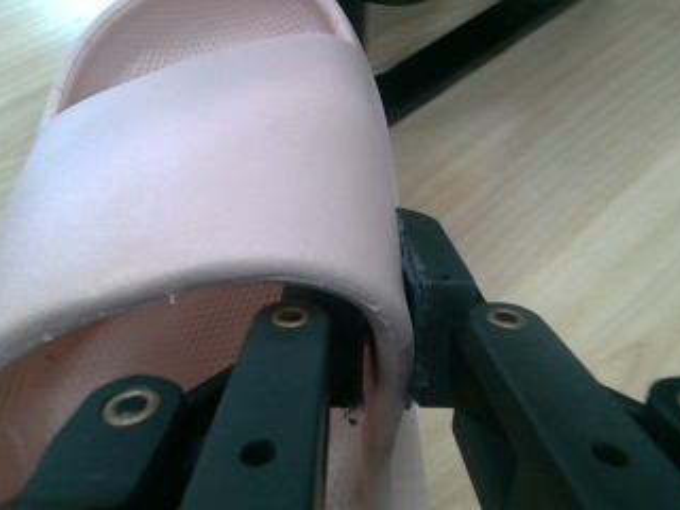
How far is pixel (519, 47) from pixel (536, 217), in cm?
Close to 13.5 cm.
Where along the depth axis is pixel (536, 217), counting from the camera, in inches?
Looks like 9.5 in.
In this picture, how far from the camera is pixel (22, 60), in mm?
Around 301 mm.
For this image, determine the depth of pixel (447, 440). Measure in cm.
19.1 cm, roughly.
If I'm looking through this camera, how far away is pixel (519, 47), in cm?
Estimated at 30.5 cm.
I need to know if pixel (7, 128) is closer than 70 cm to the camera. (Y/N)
Y.
